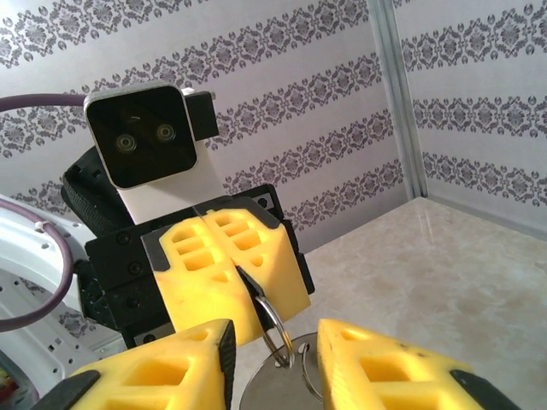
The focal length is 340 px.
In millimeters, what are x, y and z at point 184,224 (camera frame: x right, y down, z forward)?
(-39, 7, 147)

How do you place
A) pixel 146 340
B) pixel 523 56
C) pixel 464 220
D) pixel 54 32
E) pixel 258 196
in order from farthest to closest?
1. pixel 464 220
2. pixel 54 32
3. pixel 523 56
4. pixel 258 196
5. pixel 146 340

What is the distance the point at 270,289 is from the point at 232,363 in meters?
0.024

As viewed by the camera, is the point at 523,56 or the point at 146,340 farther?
the point at 523,56

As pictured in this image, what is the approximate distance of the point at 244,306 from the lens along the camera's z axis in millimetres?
99

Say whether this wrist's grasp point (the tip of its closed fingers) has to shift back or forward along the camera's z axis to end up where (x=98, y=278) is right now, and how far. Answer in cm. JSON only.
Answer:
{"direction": "forward", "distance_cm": 6.0}

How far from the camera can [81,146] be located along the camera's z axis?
2.125 ft

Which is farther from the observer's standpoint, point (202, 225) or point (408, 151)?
point (408, 151)

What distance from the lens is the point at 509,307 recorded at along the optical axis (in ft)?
1.587

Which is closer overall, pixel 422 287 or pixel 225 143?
pixel 422 287

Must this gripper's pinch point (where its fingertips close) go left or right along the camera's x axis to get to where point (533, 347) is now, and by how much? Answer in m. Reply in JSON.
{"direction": "right", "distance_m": 0.329}

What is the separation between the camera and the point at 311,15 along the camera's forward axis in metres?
0.705

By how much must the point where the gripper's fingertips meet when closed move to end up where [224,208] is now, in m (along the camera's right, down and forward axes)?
(-0.023, -0.035, 0.062)

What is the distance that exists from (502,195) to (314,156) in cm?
39.7

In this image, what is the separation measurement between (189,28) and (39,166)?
390 millimetres

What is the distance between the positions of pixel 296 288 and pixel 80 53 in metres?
0.679

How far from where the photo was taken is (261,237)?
12.7 centimetres

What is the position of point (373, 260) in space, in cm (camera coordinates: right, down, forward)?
(20.5, 10.8, 69.2)

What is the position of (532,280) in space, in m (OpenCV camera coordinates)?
(0.398, 0.111, 0.512)

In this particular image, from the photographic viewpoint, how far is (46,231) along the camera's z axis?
29.5 centimetres

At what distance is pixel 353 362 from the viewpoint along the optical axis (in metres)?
0.067

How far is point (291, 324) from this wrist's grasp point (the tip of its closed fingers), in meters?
0.547

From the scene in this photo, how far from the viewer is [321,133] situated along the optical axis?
0.790 m

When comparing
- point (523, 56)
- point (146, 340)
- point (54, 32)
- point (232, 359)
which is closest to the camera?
point (232, 359)

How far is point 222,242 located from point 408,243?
653 mm

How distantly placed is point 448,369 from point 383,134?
83.9cm

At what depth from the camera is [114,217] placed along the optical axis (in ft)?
0.730
